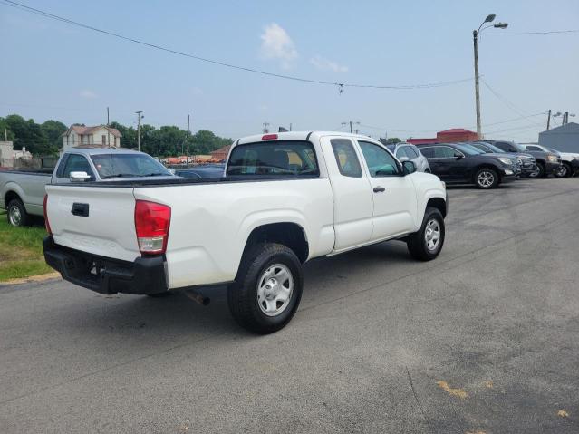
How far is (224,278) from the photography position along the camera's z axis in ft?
12.4

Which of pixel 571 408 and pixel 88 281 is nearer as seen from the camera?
pixel 571 408

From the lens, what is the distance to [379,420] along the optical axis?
285cm

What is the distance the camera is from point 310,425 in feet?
9.21

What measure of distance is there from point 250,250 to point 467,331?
207 cm

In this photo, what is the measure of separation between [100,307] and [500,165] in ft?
50.3

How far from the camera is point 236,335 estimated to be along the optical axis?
4.19 meters

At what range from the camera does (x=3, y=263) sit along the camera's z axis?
711 centimetres

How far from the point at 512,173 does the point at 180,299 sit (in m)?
15.0

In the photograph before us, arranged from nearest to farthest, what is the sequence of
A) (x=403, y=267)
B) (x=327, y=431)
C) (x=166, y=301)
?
1. (x=327, y=431)
2. (x=166, y=301)
3. (x=403, y=267)

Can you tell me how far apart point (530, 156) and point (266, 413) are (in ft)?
65.1

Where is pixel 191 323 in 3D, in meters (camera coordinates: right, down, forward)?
(-0.94, 1.03, 4.51)

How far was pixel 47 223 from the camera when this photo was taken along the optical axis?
4479 mm

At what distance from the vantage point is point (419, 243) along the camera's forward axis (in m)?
6.52

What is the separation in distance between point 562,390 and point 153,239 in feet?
9.89

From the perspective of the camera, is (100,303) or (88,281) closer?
(88,281)

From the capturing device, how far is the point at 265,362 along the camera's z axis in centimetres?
364

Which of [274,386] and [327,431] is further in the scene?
[274,386]

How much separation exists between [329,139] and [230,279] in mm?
2109

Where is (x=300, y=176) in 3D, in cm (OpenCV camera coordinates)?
(11, -42, 487)

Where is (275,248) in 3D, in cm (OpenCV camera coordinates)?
(-12, 28, 413)

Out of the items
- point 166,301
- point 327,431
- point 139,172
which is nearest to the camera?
point 327,431

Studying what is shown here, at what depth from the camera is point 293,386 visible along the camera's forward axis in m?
3.27
